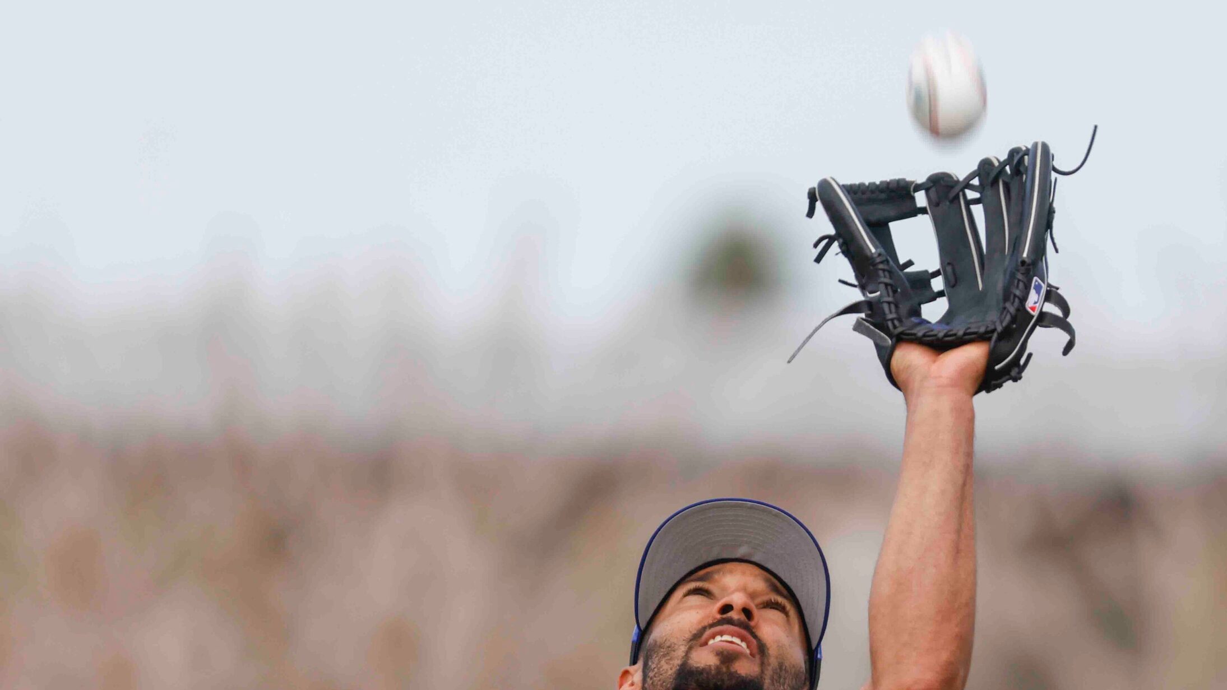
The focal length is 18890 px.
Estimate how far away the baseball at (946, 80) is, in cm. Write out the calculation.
Endpoints: (946, 32), (946, 142)
Actual size ≈ 8.9 cm
Size in the image = 142 - 32 = 110 px
Distance from the camera = focal length × actual size / size in the image = 18890 × 8.9 / 110 = 1528.4 cm
